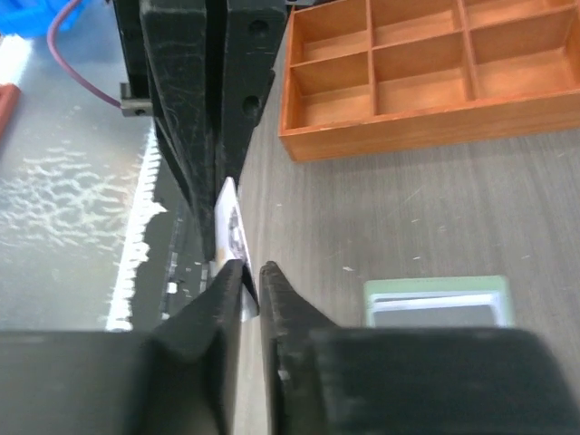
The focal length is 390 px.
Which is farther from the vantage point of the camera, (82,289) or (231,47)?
(82,289)

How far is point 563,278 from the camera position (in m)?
0.30

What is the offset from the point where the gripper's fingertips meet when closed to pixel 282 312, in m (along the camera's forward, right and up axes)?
(-0.056, 0.014, -0.002)

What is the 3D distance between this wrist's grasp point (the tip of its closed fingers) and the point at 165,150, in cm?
10.1

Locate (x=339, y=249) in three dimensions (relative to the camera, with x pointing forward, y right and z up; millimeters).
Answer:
(362, 44, -29)

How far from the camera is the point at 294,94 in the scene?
1.383 feet

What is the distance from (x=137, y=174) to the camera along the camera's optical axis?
479 millimetres

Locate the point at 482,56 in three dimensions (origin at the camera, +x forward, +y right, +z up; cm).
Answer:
(38.7, 18.2, 15.2)

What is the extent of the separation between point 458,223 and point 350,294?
108mm

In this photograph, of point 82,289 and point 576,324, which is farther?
point 82,289

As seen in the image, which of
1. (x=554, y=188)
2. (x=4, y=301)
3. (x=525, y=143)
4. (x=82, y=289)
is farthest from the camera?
(x=4, y=301)

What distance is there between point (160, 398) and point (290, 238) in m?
0.34

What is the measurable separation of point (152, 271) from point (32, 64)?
55.7cm

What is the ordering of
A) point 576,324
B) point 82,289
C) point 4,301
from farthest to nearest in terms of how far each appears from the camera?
1. point 4,301
2. point 82,289
3. point 576,324

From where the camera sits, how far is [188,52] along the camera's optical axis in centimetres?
14.2

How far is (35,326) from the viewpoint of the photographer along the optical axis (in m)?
0.42

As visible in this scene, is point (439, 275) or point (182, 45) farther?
point (439, 275)

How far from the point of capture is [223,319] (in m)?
0.09

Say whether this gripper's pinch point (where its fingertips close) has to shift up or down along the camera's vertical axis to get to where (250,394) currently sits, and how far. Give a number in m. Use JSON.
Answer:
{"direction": "down", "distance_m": 0.130}

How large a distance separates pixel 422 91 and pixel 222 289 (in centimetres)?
36.0

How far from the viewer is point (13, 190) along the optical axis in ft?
1.78

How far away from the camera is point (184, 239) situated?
41.6cm

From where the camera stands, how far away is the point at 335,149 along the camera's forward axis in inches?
15.36

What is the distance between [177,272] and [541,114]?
356mm

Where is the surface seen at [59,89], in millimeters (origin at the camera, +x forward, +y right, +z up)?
(624, -386, 215)

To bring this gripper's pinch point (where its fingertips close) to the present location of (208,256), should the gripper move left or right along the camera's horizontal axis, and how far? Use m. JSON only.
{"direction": "left", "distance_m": 0.025}

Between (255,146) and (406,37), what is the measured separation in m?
0.20
